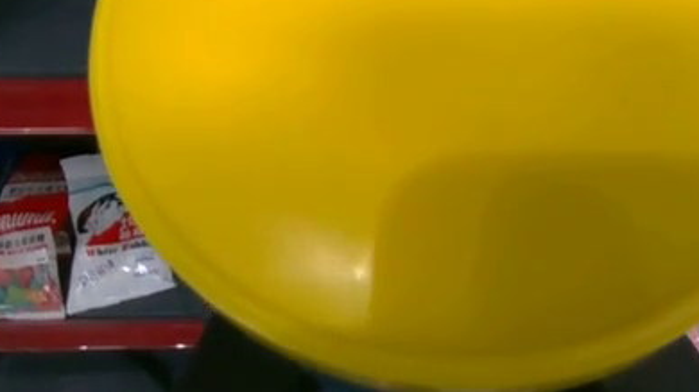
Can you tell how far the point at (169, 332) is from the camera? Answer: 75.4cm
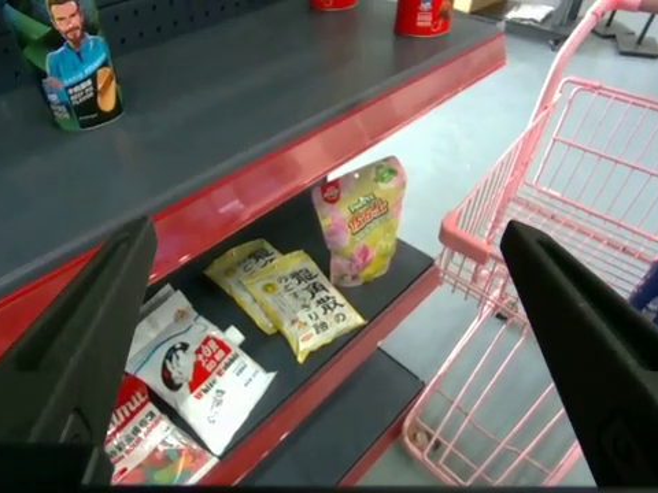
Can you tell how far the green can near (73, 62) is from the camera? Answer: 34.8cm
